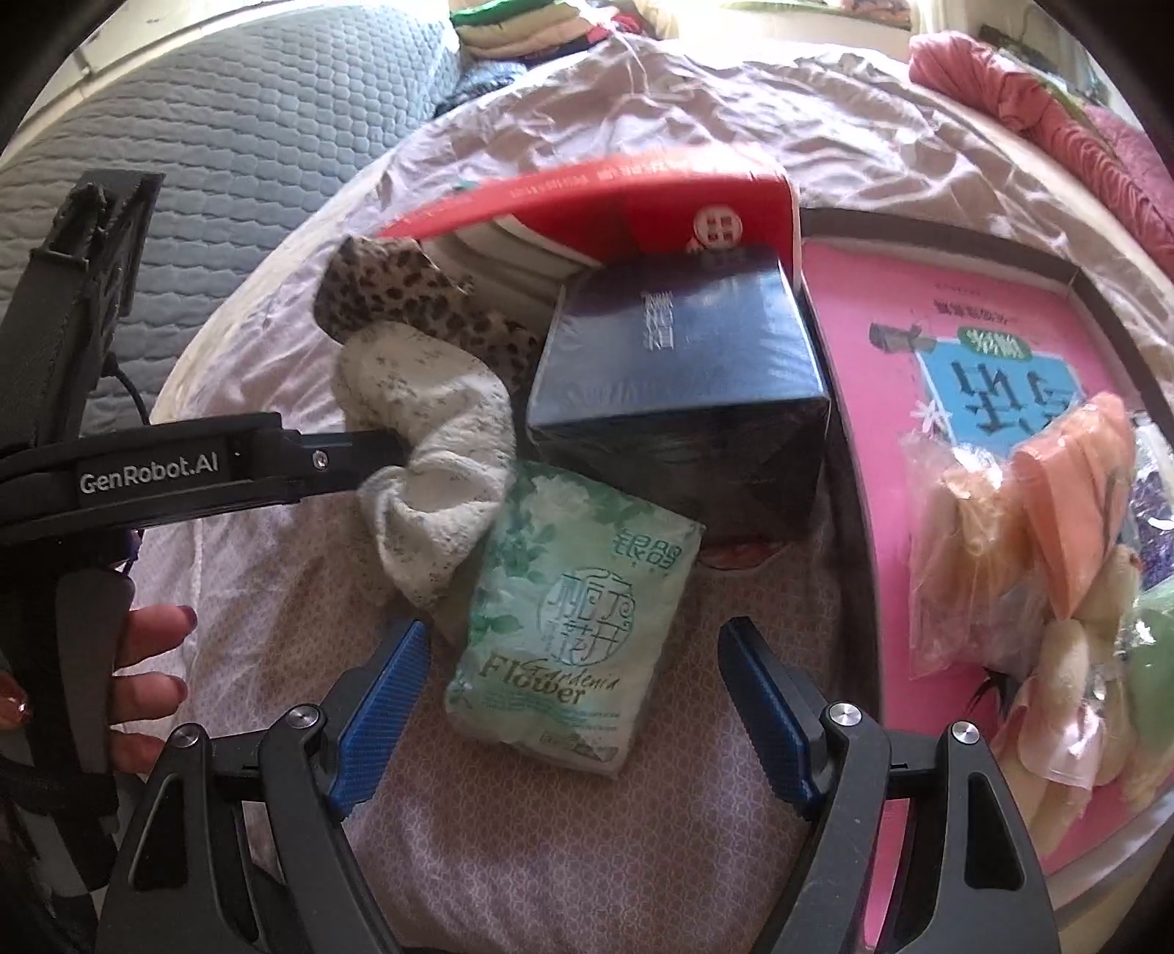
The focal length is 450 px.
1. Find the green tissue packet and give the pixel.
[573, 624]
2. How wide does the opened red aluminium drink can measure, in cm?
I can't tell, because I don't see any opened red aluminium drink can.
